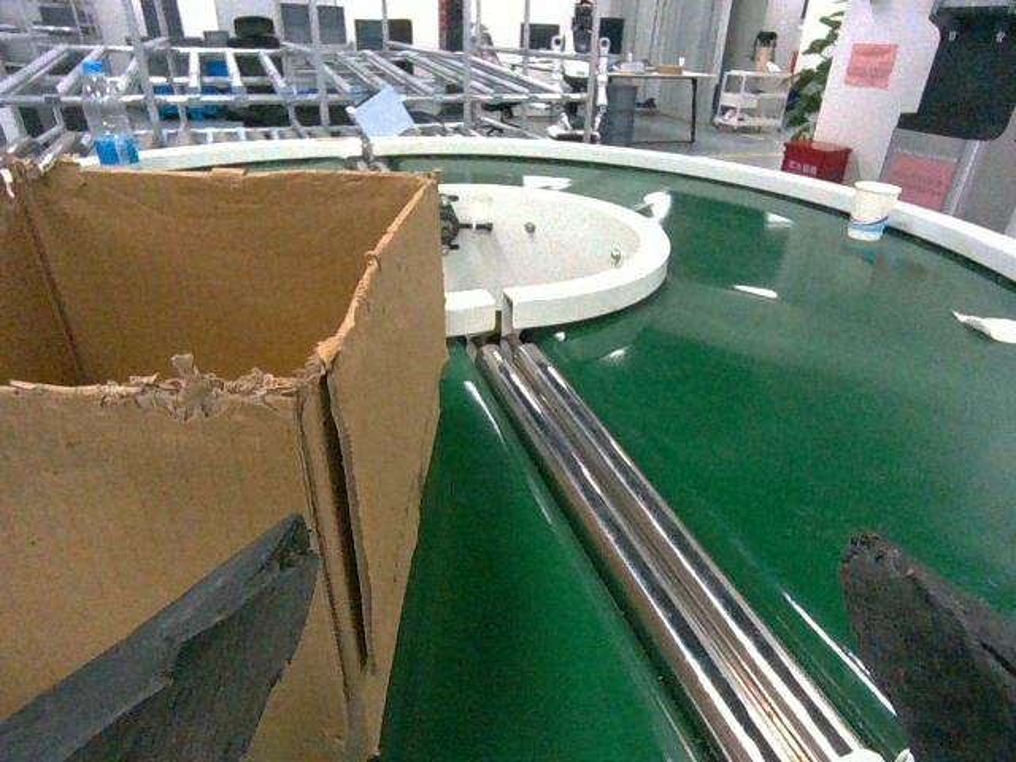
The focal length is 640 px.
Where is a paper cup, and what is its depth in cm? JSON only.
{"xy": [869, 207], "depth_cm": 106.9}
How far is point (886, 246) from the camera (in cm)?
105.9
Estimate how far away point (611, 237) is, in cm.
102.6
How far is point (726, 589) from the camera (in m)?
0.392
